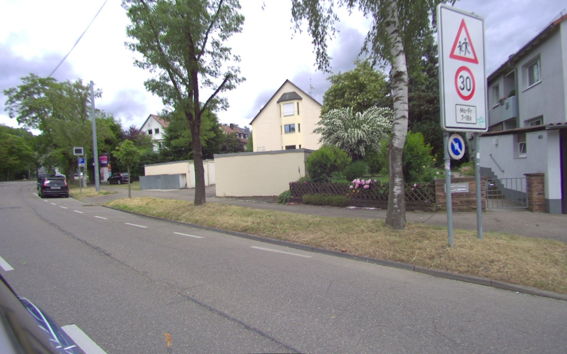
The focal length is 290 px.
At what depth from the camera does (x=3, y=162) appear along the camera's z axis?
232ft

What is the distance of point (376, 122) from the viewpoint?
55.4 ft

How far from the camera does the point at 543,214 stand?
7.72 metres

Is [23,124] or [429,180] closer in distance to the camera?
[429,180]

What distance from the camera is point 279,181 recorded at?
15.9 metres

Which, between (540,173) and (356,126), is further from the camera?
(356,126)

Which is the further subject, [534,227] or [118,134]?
[118,134]

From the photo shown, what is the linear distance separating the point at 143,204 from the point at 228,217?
7.45 metres

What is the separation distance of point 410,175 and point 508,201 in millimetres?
3236

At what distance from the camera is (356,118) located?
18686 mm

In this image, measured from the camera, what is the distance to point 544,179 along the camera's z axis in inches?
320

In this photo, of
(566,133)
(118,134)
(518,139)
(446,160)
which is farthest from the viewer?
(118,134)

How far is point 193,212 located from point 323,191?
17.5 ft

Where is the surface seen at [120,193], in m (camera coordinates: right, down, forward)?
(-13.62, 1.42, 25.21)

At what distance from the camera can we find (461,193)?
8.77m

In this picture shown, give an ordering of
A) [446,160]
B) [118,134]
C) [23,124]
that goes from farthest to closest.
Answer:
[118,134] → [23,124] → [446,160]

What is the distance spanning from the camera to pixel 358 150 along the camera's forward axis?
55.4 feet

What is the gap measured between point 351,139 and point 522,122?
8.82 meters

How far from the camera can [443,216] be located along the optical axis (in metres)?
8.23

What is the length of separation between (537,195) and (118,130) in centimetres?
4917

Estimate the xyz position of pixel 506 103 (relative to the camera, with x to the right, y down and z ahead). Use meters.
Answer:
(12.73, -3.92, 16.50)

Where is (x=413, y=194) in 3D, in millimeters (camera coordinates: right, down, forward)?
(4718, 648, 10369)

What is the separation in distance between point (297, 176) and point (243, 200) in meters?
3.06
